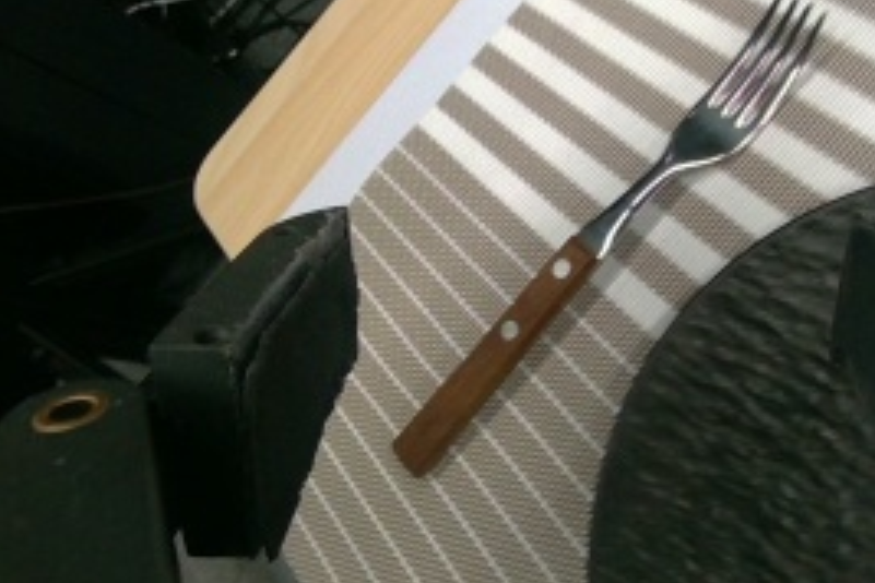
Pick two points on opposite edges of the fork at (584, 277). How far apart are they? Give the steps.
Physical size ≈ 21.0 cm
Edges: (417, 473), (815, 8)
Size in pixels = √((815 − 417)² + (473 − 8)²) = 612 px
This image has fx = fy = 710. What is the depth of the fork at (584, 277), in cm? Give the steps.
Depth = focal length × physical size / size in pixels = 710 × 21.0 / 612 = 24.4 cm
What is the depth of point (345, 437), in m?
0.267
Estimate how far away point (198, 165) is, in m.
1.196
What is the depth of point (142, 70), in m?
1.082
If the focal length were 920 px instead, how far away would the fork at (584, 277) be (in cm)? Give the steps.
Depth = focal length × physical size / size in pixels = 920 × 21.0 / 612 = 31.6 cm
